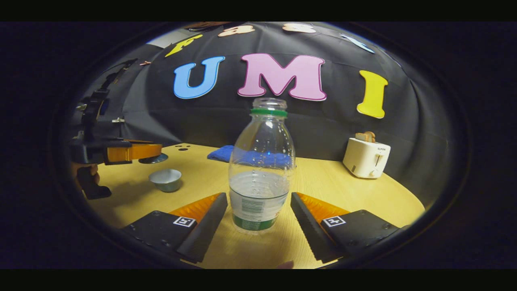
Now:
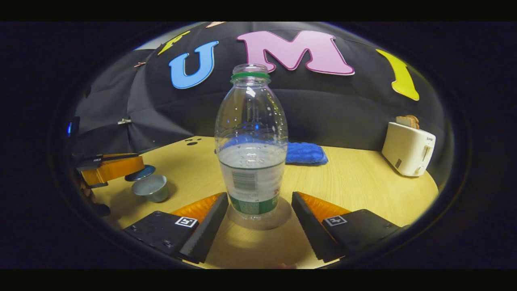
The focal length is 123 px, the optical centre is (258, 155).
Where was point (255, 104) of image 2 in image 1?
moved
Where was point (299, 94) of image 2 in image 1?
hidden
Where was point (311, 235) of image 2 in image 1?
on the gripper
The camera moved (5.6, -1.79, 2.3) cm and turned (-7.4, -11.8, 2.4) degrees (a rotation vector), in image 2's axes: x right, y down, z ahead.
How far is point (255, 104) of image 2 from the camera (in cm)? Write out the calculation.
In image 1: it moved, so can't triangulate
Depth ≈ 8.9 cm
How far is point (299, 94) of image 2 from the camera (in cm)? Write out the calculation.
In image 1: hidden, so can't triangulate
Depth ≈ 39.1 cm
